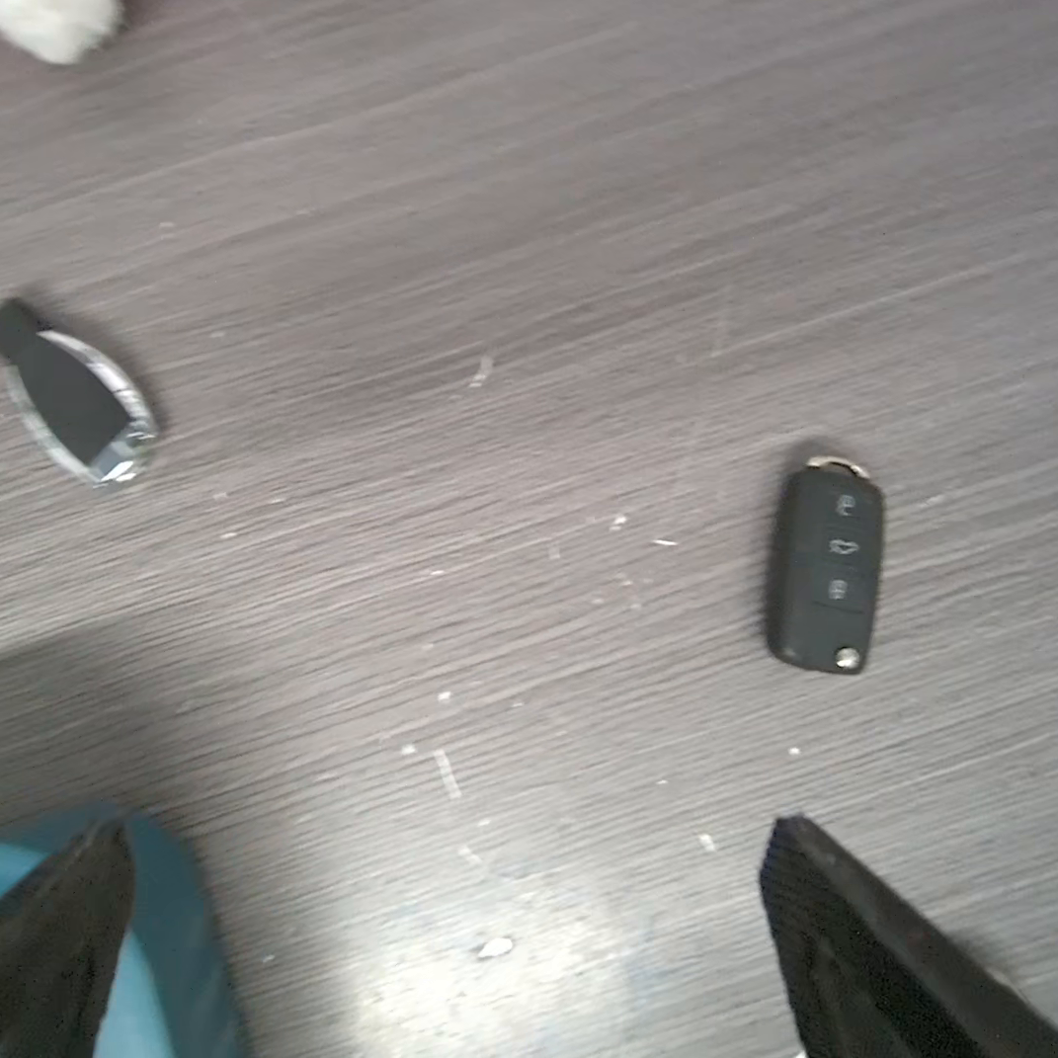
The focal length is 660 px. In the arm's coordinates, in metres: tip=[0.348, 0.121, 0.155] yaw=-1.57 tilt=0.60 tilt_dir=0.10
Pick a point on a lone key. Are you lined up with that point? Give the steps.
Lone key: at (825, 570)
Going straight down, the gripper lands at: (500, 676)
Offset right in the picture ≈ 0.110 m
Offset up in the picture ≈ 0.036 m
Picture right, in the arm's axes = (cos(yaw), sin(yaw)) = (cos(-1.57), sin(-1.57)) = (0.001, -1.000)
Picture up, in the arm's axes = (-sin(yaw), cos(yaw)) = (1.000, 0.001)
Move = offset right * picture right + offset up * picture up = 0.110 * (0.001, -1.000) + 0.036 * (1.000, 0.001) = (0.036, -0.110) m
New position = tip + move = (0.348, 0.121) + (0.036, -0.110) = (0.384, 0.011) m
Distance to move = sqrt(0.036^2 + (-0.110)^2) = 0.116 m
Lined up (within 0.02 m)? 0.116 >= 0.02, so no
